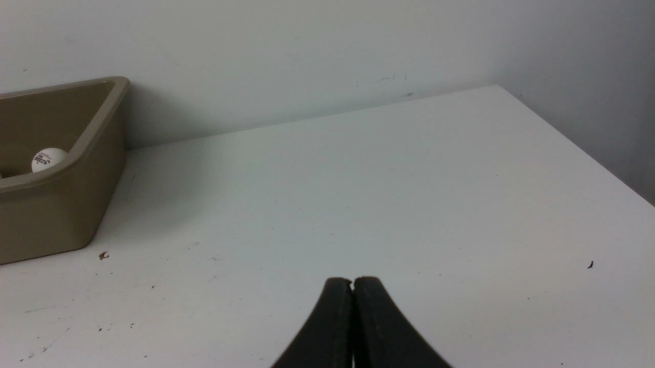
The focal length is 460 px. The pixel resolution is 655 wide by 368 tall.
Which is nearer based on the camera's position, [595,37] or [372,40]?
[372,40]

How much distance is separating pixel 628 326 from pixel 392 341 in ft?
0.874

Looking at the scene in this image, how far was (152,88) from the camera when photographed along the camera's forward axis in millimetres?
548

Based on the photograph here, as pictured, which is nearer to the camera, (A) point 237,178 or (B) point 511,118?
(A) point 237,178

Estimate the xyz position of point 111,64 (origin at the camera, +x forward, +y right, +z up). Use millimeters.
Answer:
(526, -255, 145)

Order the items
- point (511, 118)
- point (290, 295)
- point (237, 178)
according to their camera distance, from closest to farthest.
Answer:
point (290, 295)
point (237, 178)
point (511, 118)

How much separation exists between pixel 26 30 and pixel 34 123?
0.100 meters

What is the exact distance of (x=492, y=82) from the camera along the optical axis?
61.3 cm

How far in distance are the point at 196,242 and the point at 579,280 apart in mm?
301

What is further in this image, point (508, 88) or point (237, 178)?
point (508, 88)

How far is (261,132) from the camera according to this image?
57.3cm

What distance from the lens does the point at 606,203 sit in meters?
0.383

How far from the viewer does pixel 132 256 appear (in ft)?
1.308

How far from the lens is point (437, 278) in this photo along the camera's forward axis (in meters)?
0.335

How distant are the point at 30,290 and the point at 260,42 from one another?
1.114ft

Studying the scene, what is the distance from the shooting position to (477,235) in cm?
36.9

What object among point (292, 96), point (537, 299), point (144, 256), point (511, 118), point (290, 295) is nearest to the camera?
point (537, 299)

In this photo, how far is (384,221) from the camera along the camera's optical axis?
0.399m

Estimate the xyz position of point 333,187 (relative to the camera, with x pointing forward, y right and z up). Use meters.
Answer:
(0.450, -0.004, 0.004)

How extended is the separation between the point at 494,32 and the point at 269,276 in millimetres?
420

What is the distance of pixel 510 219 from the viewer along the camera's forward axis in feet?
1.250

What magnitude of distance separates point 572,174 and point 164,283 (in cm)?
36.6

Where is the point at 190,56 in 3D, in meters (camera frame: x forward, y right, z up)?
(0.535, -0.168, 0.156)
